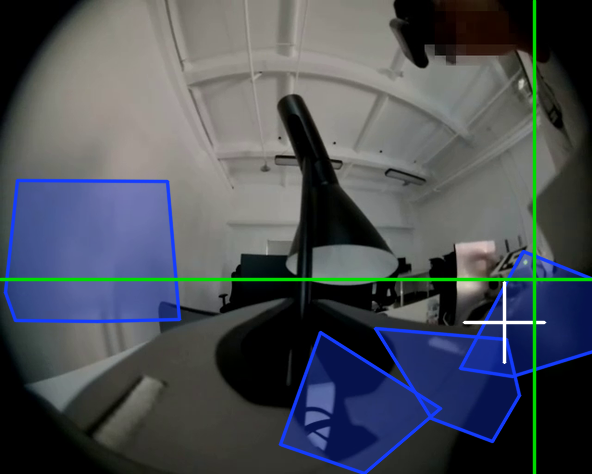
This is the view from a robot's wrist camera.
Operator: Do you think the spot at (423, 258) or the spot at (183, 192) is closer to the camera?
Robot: the spot at (183, 192)
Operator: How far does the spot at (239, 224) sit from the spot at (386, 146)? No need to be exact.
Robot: 3.7m
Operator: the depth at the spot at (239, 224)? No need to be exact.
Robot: 3.2m
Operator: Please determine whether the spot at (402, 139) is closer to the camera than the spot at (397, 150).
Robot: yes
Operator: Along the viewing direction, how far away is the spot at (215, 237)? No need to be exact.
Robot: 2.4m
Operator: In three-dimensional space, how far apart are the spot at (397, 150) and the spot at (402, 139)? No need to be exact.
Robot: 0.3m
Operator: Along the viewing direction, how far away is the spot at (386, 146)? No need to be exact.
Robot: 2.3m
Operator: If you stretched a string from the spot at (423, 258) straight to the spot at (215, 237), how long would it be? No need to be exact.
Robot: 5.7m
